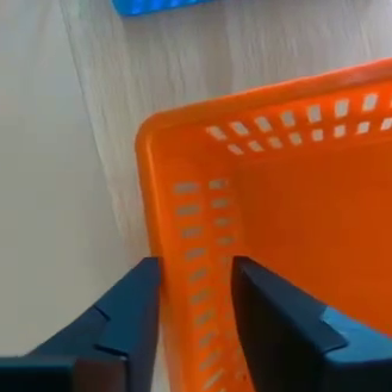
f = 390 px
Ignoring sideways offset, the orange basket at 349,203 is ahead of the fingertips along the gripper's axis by 0.067 meters.
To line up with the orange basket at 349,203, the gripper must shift right.
